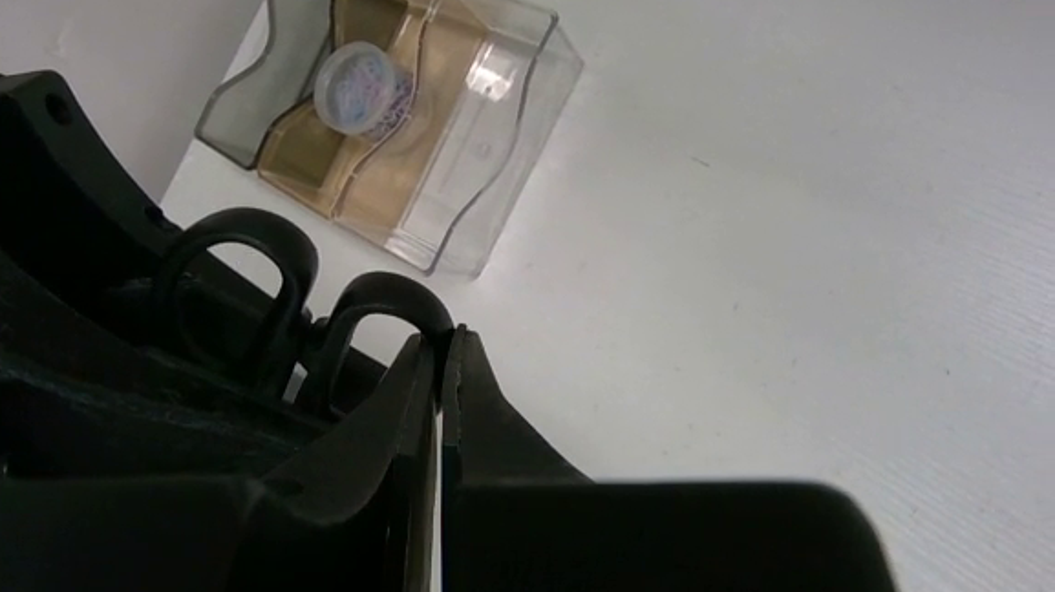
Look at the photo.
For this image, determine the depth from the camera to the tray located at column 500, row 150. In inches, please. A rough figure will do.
18 in.
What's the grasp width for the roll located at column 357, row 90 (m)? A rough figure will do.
0.07 m.
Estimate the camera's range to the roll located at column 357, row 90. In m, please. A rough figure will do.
0.46 m.
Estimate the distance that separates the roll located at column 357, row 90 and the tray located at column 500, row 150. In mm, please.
99 mm.
